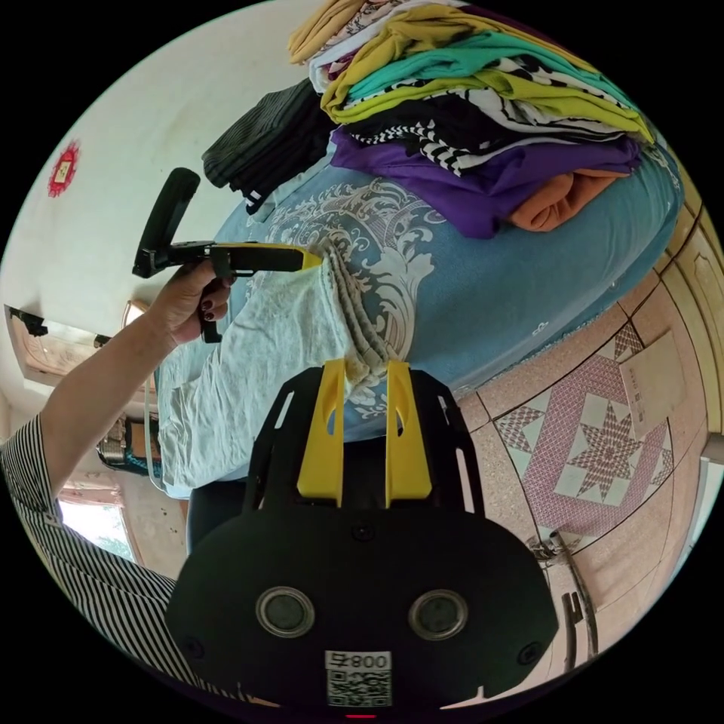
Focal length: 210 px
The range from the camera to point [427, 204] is 22.4 cm.
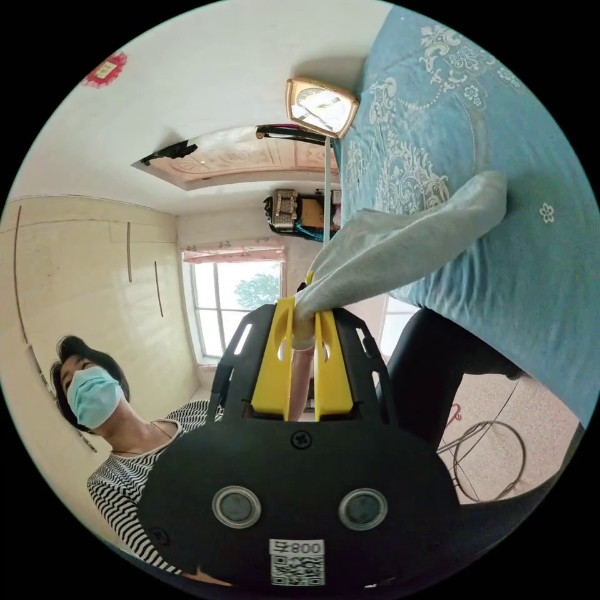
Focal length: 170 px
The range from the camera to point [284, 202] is 211.4 cm.
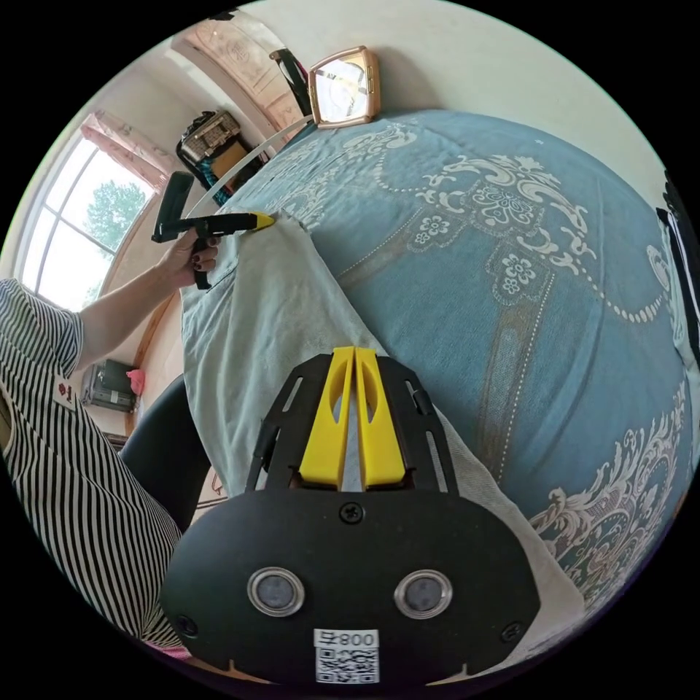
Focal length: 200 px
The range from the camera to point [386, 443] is 6.9 cm.
